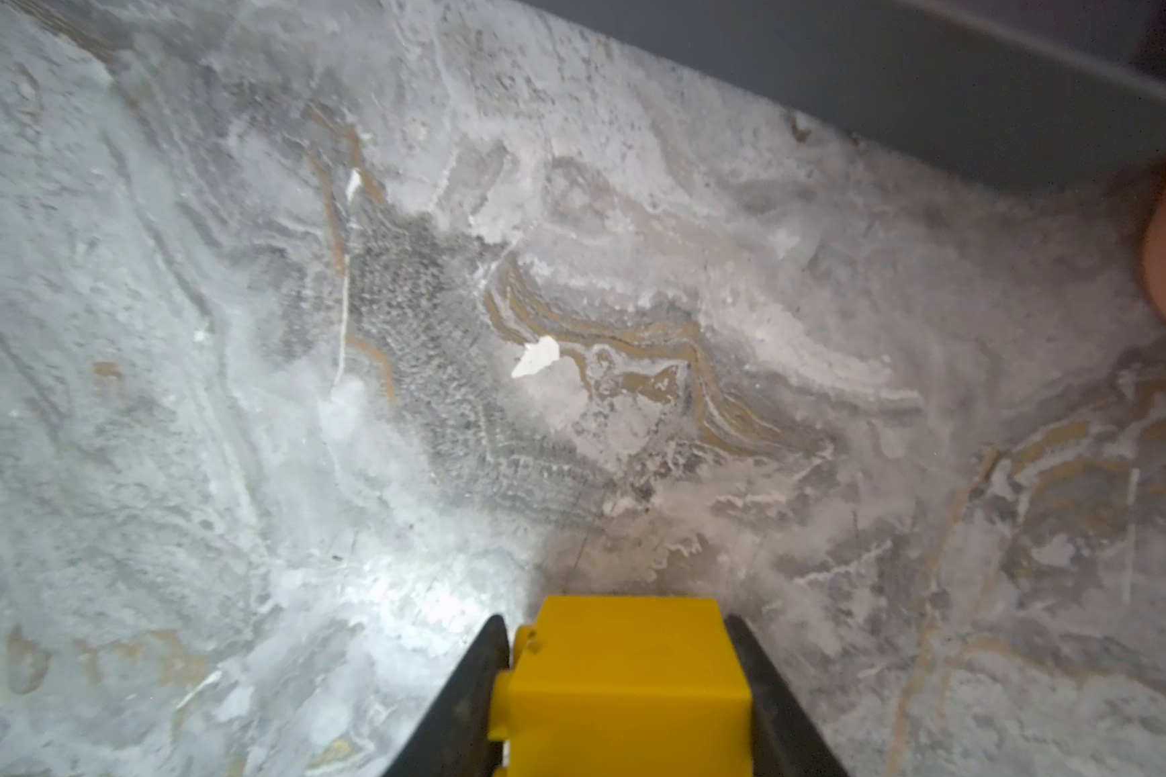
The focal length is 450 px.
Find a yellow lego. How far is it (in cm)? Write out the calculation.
Pixel: (620, 708)
Edge pixels: (492, 695), (751, 695)
Span in the image = 751 − 492 = 259 px
True span ≈ 4.2 cm
Distance = focal length × true span / span in the image = 450 × 4.2 / 259 = 7.3 cm
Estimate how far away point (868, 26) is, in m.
0.07
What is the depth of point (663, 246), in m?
0.11
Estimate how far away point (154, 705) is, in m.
0.12
